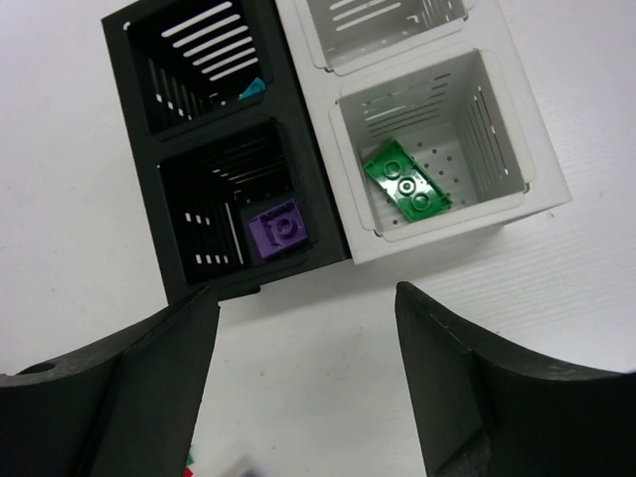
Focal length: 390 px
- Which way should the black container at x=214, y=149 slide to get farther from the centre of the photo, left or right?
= left
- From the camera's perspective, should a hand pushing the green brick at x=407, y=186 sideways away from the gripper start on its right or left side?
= left
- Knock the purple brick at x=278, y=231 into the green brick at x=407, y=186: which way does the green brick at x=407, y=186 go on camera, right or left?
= right
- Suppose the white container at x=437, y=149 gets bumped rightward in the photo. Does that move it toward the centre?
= no
